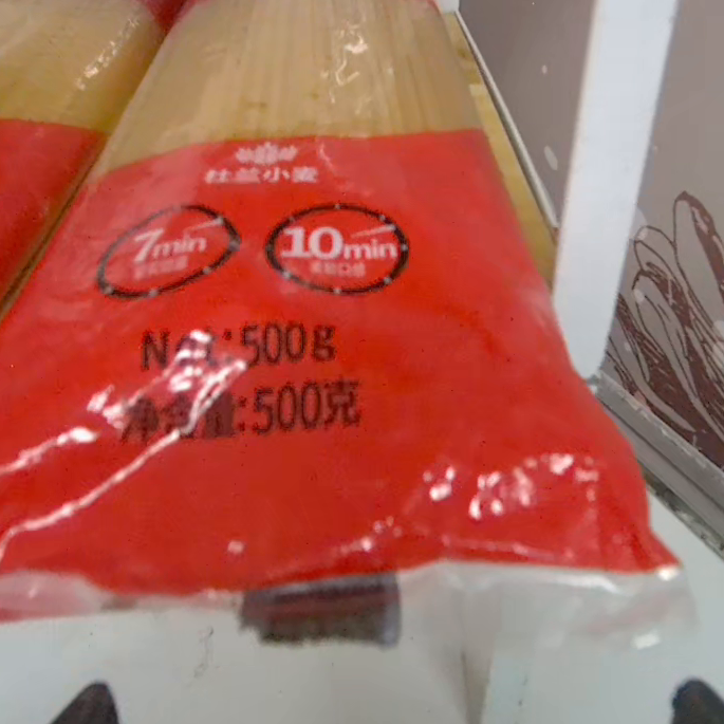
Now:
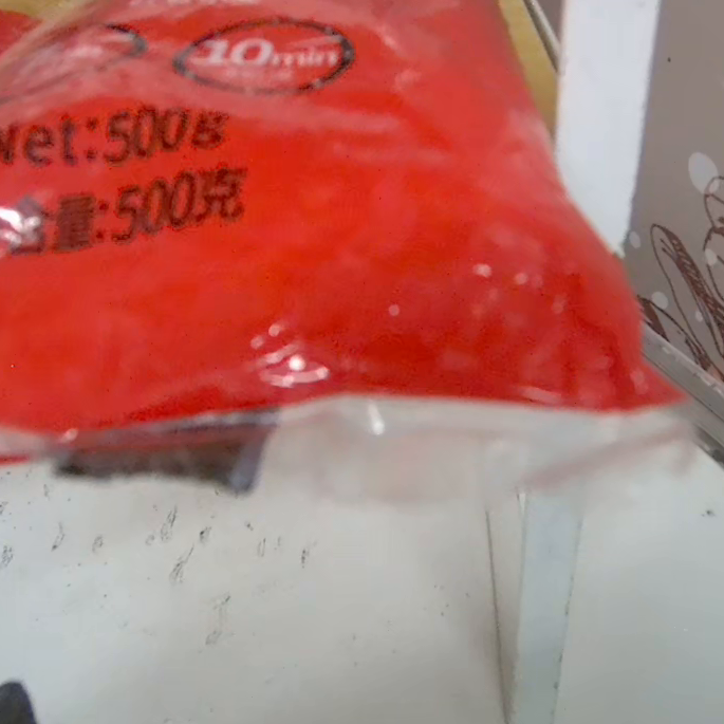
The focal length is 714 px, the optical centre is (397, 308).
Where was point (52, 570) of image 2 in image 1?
hidden
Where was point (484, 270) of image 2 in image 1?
[540, 465]
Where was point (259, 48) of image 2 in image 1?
[330, 237]
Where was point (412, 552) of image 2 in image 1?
hidden
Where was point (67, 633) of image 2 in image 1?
[56, 672]
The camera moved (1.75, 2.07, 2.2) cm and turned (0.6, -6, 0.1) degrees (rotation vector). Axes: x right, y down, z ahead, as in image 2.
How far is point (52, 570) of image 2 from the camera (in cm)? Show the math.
Match in image 1: hidden, so can't triangulate
Estimated depth ≈ 25.7 cm
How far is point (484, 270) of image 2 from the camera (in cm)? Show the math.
Match in image 1: (540, 465)
Lens distortion: small, but non-square pixels can throw off triangulation
Estimated depth ≈ 5.8 cm
